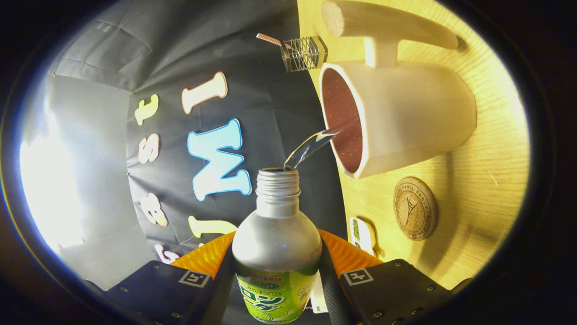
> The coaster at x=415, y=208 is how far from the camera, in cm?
15.7 cm
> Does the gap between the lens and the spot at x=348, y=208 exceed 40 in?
no
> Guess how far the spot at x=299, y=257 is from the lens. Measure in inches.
3.5 in
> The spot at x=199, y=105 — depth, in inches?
27.5 in
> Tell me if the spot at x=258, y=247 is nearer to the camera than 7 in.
yes
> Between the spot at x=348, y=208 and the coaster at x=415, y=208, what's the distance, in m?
0.275 m
